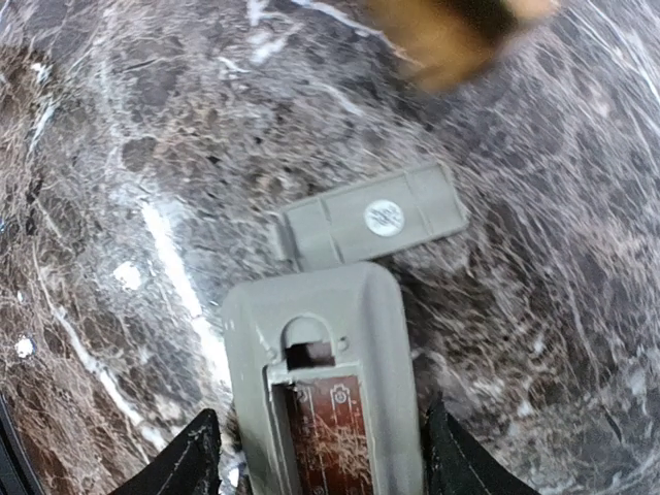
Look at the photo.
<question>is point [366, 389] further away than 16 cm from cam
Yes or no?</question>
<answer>No</answer>
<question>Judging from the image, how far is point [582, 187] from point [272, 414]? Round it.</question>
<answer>13 cm</answer>
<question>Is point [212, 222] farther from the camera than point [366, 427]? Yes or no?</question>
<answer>Yes</answer>
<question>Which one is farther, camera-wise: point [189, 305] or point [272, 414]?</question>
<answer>Point [189, 305]</answer>
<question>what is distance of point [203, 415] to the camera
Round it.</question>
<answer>9 cm</answer>
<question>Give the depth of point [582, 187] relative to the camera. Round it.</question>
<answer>10 cm</answer>
